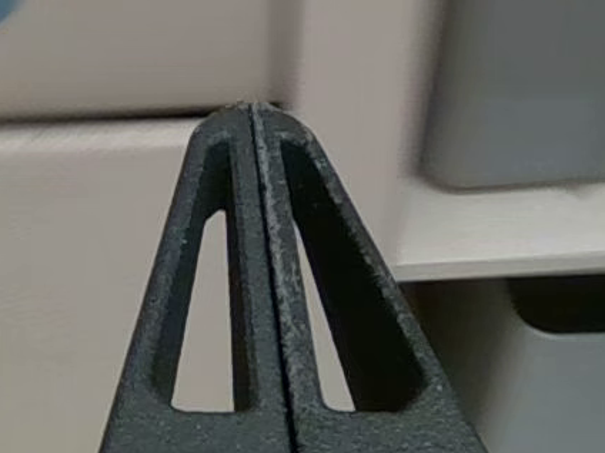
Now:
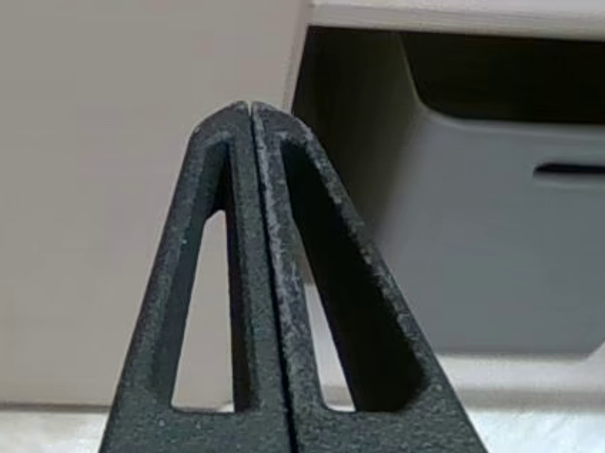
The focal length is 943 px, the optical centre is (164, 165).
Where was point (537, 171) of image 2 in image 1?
out of view
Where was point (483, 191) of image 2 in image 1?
[587, 387]
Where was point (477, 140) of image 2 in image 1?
[577, 345]
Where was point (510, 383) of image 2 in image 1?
out of view
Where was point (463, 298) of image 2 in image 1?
out of view
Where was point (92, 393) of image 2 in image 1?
out of view
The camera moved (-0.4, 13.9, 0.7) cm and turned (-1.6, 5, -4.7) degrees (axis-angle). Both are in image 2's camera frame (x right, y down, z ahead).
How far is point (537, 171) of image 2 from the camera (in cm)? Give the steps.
In image 1: out of view, so can't triangulate
Estimated depth: about 65.5 cm
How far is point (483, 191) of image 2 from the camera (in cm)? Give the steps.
In image 1: (587, 387)
Lens distortion: small
With the camera's turn undone = (587, 387) rotated by (1.6, -5, 4.7) degrees = (472, 382)
Shift in y = 382 - 191 = 191 px
Pixels from centre = 382 - 165 = 217 px
Depth = (focal length * move down - pixels from centre * move ahead) / shift = (943 * 13.9 - 217 * 0.7) / 191 = (13107.7 - 151.9) / 191 = 12955.8 / 191 = 67.8 cm
